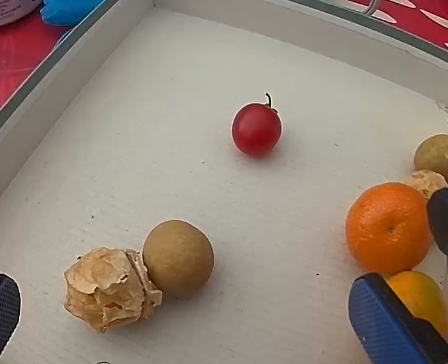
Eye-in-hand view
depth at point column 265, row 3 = 204 mm.
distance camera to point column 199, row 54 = 208 mm.
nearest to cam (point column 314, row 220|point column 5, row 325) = Point column 5, row 325.
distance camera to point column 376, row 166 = 178 mm.
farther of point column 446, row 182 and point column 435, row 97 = Point column 435, row 97.
